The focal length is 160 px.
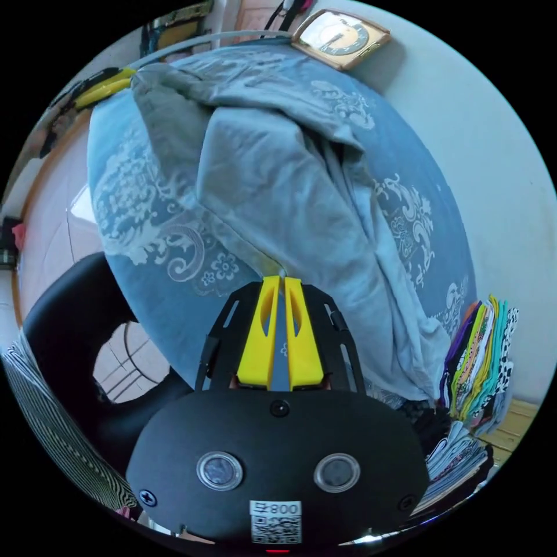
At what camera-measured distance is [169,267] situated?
0.614 feet

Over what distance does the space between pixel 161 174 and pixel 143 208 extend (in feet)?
0.194

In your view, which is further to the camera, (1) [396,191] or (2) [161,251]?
(1) [396,191]

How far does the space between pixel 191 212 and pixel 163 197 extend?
0.057 metres

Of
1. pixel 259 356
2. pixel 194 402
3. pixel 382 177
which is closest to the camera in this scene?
pixel 194 402

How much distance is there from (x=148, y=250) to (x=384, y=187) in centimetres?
43.7

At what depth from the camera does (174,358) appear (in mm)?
186

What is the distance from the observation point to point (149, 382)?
62.4cm

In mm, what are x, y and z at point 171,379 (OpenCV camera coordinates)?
(-206, 183, 232)

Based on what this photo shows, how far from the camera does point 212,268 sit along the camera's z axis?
0.202 metres

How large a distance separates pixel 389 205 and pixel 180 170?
38.2 cm

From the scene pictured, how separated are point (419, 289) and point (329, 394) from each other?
1.254ft

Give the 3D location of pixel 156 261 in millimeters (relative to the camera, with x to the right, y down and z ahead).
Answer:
(-168, -28, 182)

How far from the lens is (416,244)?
28.6cm

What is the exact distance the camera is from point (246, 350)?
0.224 feet

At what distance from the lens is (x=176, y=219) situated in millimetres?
188

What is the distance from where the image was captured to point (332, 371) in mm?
60

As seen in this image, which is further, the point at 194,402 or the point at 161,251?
the point at 161,251

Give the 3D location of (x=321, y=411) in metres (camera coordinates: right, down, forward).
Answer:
(0.013, 0.043, 0.043)

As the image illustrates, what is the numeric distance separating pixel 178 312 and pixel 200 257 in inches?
3.12

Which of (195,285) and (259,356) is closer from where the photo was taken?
(259,356)

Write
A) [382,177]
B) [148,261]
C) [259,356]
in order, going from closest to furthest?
[259,356] < [148,261] < [382,177]

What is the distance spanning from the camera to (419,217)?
0.942 feet
